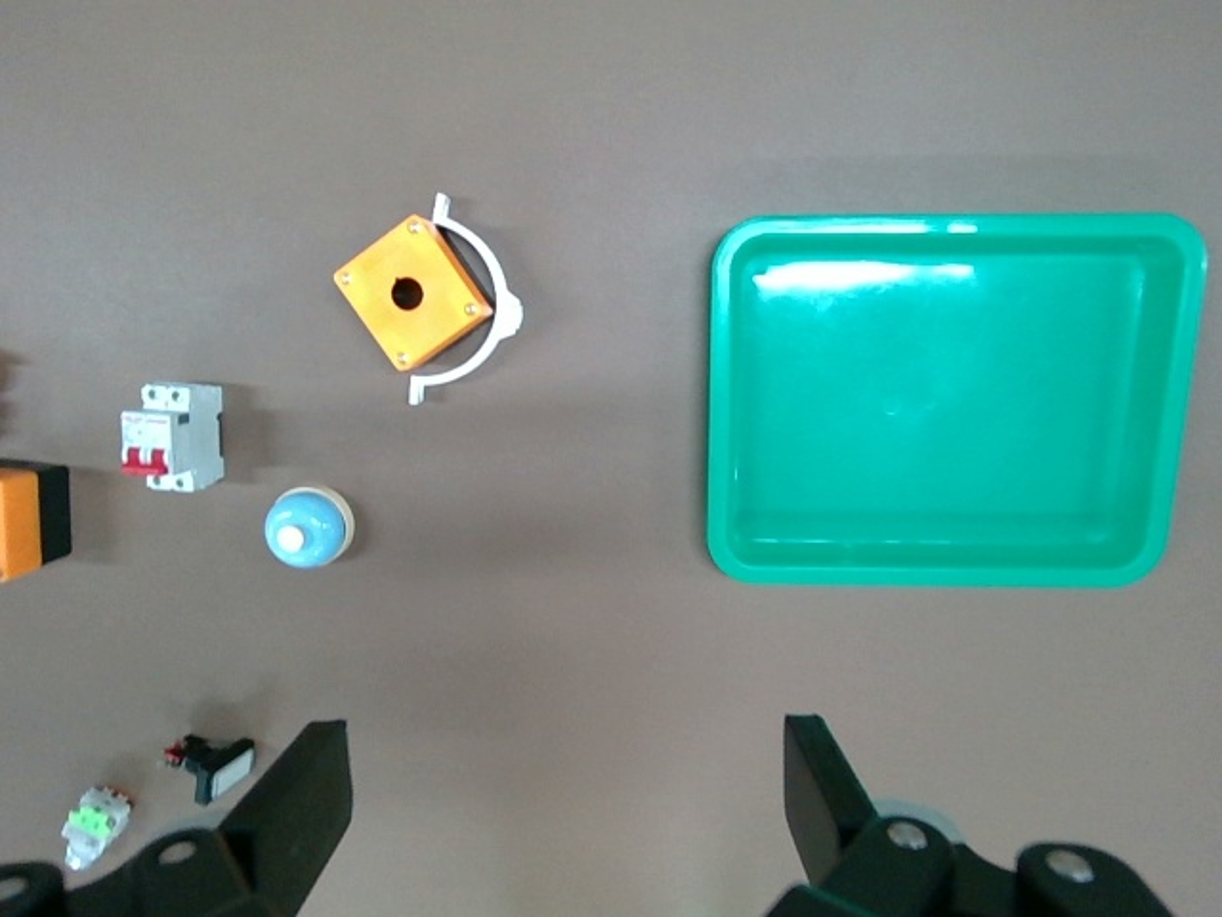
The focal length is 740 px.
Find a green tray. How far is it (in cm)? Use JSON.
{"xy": [948, 396], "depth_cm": 54.2}
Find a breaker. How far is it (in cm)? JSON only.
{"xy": [172, 438], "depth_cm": 51.4}
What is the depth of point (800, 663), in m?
0.589
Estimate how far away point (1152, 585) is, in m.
0.562
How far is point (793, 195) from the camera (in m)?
0.521
